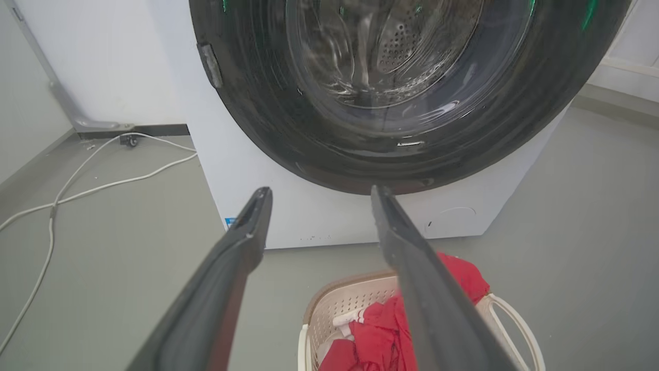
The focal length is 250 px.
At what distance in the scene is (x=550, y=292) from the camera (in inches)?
21.22

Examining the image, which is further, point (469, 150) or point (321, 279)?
point (321, 279)

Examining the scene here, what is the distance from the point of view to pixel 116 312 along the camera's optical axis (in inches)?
20.14

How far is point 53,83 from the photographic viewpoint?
2.775 ft

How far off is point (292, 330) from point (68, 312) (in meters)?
0.50

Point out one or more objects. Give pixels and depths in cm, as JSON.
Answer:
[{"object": "basket", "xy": [350, 301], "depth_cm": 42.6}]

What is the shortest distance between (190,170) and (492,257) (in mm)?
964

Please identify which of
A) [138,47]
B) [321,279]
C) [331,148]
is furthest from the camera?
[138,47]

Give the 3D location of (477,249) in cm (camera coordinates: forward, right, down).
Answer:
(63.3, 37.6, 18.3)

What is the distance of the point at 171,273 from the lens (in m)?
0.58

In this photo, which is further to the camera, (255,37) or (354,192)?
(354,192)

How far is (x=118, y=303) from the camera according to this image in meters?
0.53

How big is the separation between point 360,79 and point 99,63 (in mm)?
983

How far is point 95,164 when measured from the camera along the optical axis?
3.004ft

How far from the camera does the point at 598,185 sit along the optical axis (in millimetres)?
797

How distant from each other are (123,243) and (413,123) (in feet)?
2.53

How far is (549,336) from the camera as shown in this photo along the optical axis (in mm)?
470

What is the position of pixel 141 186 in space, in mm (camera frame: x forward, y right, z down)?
(827, -626, 31)
